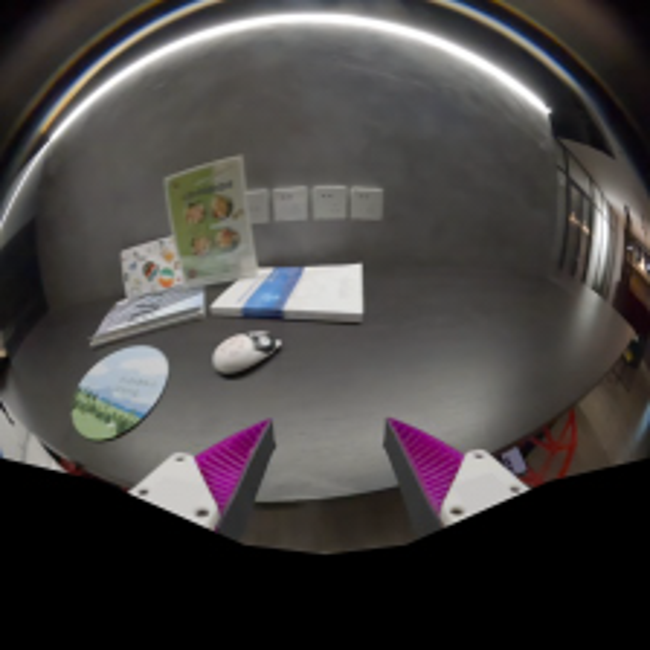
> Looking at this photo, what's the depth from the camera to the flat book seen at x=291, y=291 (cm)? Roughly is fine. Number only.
52
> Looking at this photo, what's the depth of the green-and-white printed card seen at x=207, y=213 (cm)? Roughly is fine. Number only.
52
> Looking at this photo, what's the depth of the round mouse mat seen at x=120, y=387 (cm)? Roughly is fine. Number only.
29
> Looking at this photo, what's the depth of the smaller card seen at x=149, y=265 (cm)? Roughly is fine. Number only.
59
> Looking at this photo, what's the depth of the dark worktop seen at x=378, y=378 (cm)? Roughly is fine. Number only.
33
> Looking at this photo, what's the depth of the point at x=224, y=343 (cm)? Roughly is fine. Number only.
35
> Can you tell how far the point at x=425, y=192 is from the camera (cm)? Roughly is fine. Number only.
63
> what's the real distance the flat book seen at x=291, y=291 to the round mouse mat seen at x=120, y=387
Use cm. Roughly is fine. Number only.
38
